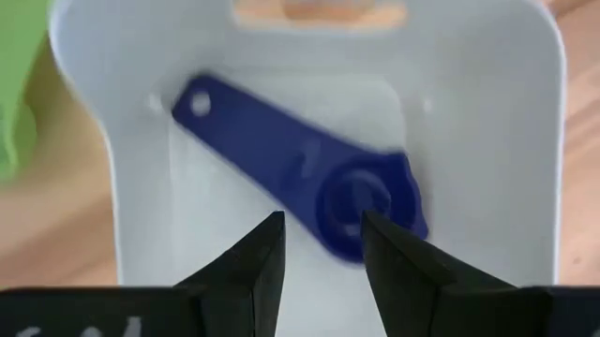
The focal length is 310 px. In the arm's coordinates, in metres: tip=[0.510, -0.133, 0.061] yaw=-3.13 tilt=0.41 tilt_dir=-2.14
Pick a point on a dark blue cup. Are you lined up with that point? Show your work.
Dark blue cup: at (300, 173)
Going straight down, the gripper lands at: (303, 209)
Error right in the image: about -0.001 m
Error up in the image: about 0.016 m
Image right, in the arm's axes = (cos(yaw), sin(yaw)) = (cos(-3.13), sin(-3.13)) = (-1.000, -0.012)
Image up, in the arm's axes = (-sin(yaw), cos(yaw)) = (0.012, -1.000)
Move = error right * image right + error up * image up = -0.001 * (-1.000, -0.012) + 0.016 * (0.012, -1.000) = (0.001, -0.016) m
Target = tip + move = (0.510, -0.133) + (0.001, -0.016) = (0.511, -0.149) m
Distance to move = sqrt(0.001^2 + (-0.016)^2) = 0.016 m
Lined up (within 0.02 m)? 0.016 < 0.02, so yes
